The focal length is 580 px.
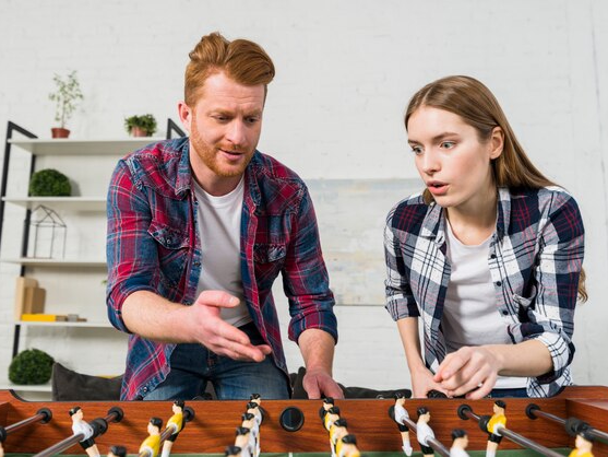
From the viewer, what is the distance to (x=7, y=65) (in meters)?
3.99

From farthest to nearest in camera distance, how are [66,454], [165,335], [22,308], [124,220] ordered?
1. [22,308]
2. [124,220]
3. [165,335]
4. [66,454]

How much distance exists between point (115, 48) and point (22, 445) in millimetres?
3385

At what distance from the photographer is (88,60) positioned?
12.9 feet

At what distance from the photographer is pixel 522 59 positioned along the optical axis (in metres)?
3.63

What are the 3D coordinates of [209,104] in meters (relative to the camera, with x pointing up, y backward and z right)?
(0.33, -1.54, -0.25)

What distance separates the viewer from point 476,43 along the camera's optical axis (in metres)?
3.67

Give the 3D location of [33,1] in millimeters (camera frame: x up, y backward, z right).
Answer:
(1570, -4039, -1876)

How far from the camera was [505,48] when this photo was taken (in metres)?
3.65

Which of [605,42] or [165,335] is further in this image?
[605,42]

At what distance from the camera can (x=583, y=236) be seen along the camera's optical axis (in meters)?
1.48

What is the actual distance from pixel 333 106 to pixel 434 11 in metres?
0.90

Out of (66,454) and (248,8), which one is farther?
(248,8)

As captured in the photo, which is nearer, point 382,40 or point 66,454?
point 66,454

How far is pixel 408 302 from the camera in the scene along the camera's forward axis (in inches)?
67.7

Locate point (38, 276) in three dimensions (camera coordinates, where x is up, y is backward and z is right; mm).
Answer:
(-300, -3674, -1673)

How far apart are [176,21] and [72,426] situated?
3428 millimetres

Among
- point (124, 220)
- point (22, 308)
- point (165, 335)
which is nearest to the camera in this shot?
point (165, 335)

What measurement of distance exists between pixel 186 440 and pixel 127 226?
2.16 ft

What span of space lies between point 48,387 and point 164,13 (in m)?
2.48

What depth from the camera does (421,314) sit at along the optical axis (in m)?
1.62

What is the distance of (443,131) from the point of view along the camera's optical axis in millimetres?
1434

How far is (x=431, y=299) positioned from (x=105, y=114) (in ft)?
9.84
